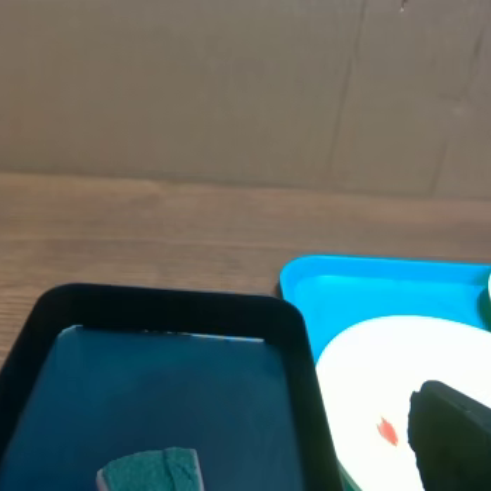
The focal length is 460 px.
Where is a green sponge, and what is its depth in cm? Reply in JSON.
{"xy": [154, 470], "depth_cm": 22.4}
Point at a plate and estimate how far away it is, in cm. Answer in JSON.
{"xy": [401, 351], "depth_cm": 32.8}
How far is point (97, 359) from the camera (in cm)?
32.1
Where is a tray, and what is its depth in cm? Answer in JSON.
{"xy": [348, 289], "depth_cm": 41.4}
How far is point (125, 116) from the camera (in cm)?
59.0
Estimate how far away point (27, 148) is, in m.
0.619
